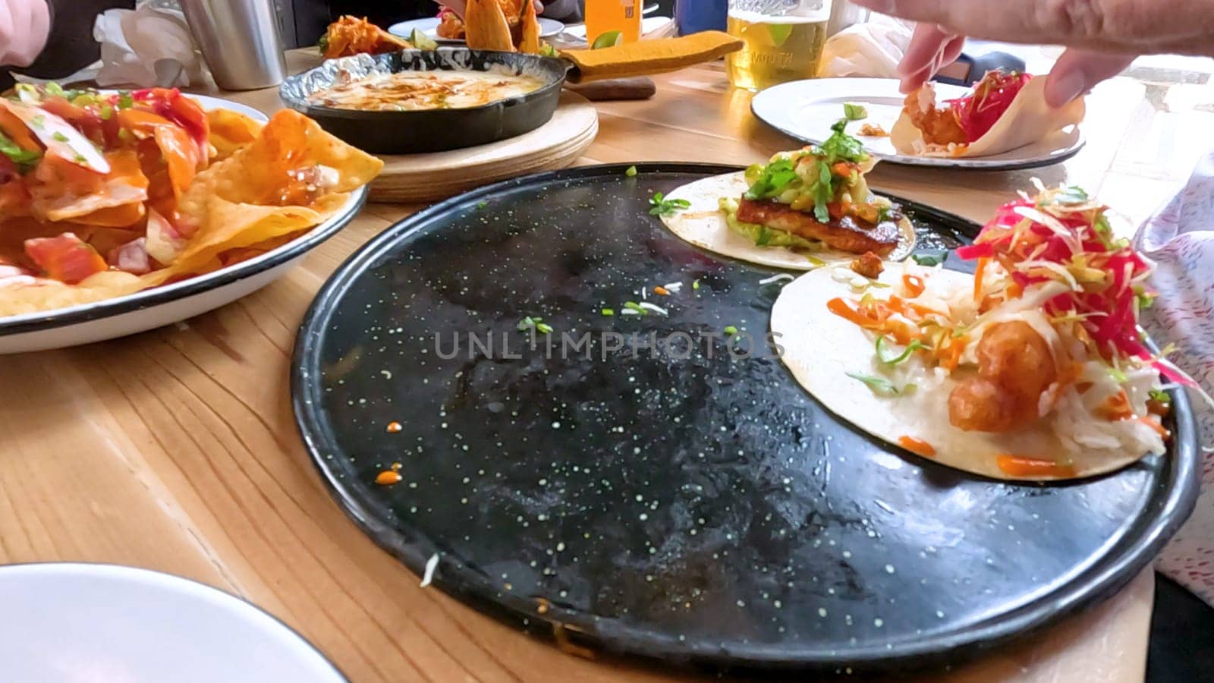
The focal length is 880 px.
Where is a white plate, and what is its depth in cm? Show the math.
Location: (884, 109)
Edges: (756, 95), (1076, 153)
Size in the image = sqrt((1076 - 756)^2 + (153 - 95)^2) = 325 px
Real size: about 23.6 cm
Depth = focal length * real size / size in the image = 880 * 23.6 / 325 = 63.9 cm
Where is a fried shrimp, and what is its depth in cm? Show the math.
Location: (1004, 381)
Edges: (969, 430), (1037, 332)
Size in the image = sqrt((1037 - 969)^2 + (430 - 332)^2) = 119 px
Real size: about 4.5 cm
Depth = focal length * real size / size in the image = 880 * 4.5 / 119 = 33.3 cm
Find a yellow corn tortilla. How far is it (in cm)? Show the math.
Location: (1004, 130)
Edges: (895, 147), (1084, 108)
Size in the image = sqrt((1084 - 895)^2 + (147 - 108)^2) = 193 px
Real size: about 11.7 cm
Depth = focal length * real size / size in the image = 880 * 11.7 / 193 = 53.3 cm
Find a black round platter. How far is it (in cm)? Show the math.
Location: (675, 450)
Edges: (305, 322), (1106, 596)
Size in the image = sqrt((1106 - 305)^2 + (596 - 322)^2) = 847 px
Real size: about 29.4 cm
Depth = focal length * real size / size in the image = 880 * 29.4 / 847 = 30.5 cm
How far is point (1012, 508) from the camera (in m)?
0.296
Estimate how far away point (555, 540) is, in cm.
27.7
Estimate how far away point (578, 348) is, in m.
0.374
